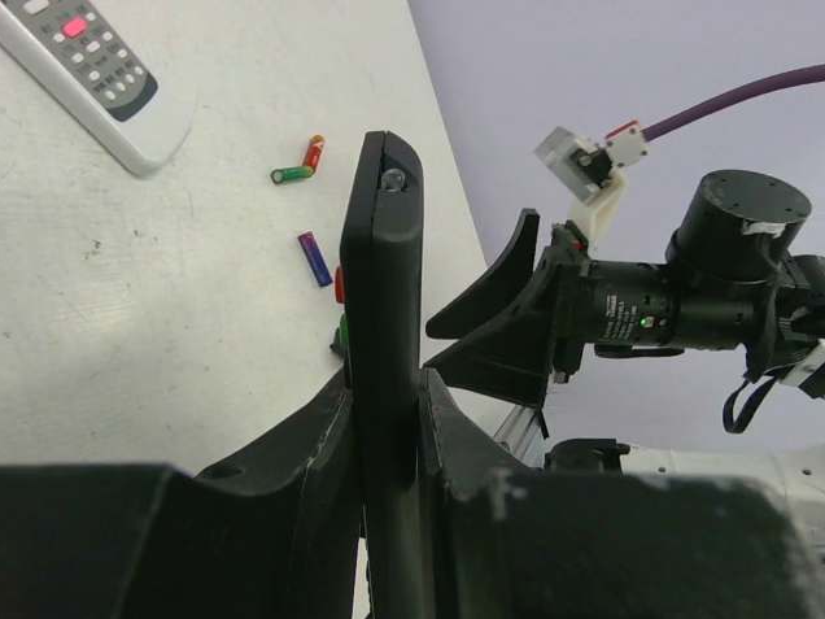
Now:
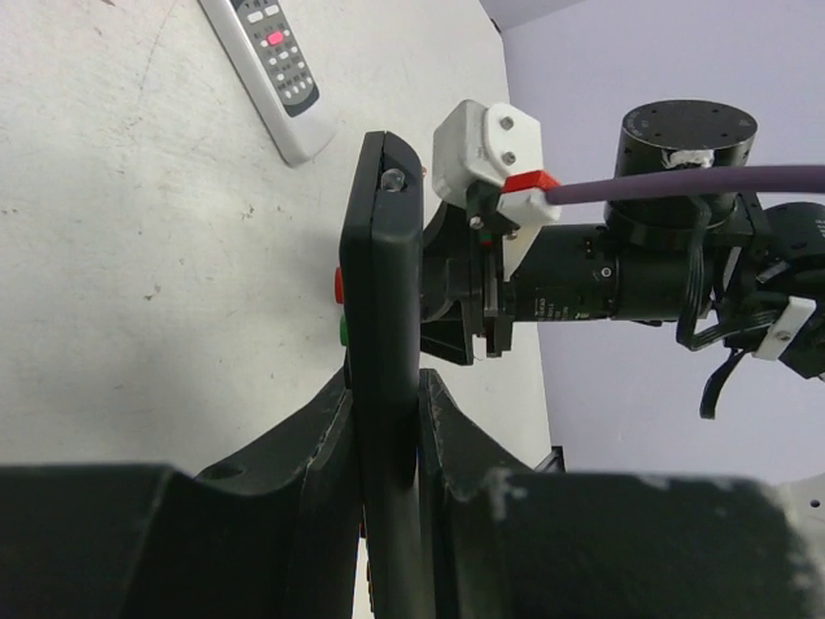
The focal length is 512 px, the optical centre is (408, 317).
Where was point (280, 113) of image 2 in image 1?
[106, 120]
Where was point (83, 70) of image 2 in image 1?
out of view
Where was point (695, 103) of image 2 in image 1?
moved
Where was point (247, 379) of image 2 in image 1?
[134, 440]
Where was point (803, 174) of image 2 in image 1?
moved
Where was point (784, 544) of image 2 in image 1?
on the gripper
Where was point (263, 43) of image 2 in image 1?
[58, 37]
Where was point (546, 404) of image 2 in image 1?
hidden
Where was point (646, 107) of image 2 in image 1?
moved
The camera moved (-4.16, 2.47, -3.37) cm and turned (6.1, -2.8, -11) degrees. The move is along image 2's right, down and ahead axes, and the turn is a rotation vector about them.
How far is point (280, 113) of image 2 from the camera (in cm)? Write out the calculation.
Match in image 1: (106, 120)
Lens distortion: small
With the camera's turn undone = (106, 120) rotated by (-6.1, 2.8, 11) degrees = (184, 136)
Parallax in x = 184 - 280 = -96 px
Pixels from centre = 184 - 408 = -224 px
Depth = (focal length × move right - pixels from centre × move ahead) / parallax = (512 × (-4.16) - (-224) × (-3.37)) / (-96) = (-2129.92 - 754.88) / (-96) = -2884.8 / (-96) = 30.1 cm
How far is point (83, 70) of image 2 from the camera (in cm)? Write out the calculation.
Match in image 1: out of view, so can't triangulate
Depth ≈ 20.7 cm
